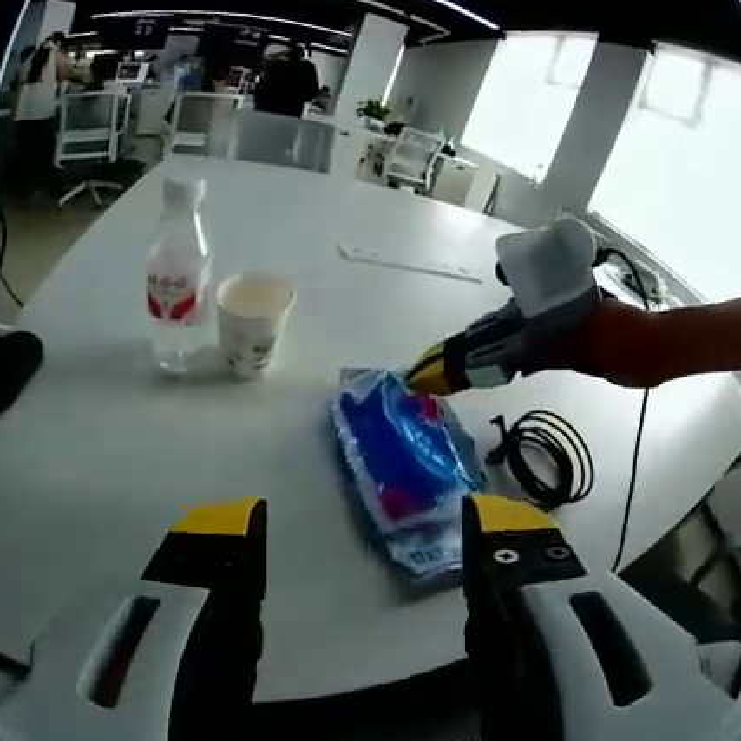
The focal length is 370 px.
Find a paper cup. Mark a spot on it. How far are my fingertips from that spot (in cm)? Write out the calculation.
Where the fingertips would meet: pixel (358, 481), depth ≈ 12.4 cm
Paper cup: pixel (255, 301), depth ≈ 33.1 cm
Ahead = object depth - fingertip depth = 33.1 - 12.4 = 20.7 cm
Right of the fingertips ≈ -10.0 cm
Down from the fingertips ≈ -8.7 cm
Distance = √(ahead² + right² + down²) = √(20.7² + (-10.0)² + (-8.7)²) = 24.6 cm
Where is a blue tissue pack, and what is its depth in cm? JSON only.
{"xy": [410, 457], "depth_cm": 27.1}
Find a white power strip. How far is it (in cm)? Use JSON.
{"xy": [360, 255], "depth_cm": 62.2}
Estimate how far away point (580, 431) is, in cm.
41.7
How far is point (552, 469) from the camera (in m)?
0.35
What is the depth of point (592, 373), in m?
0.26
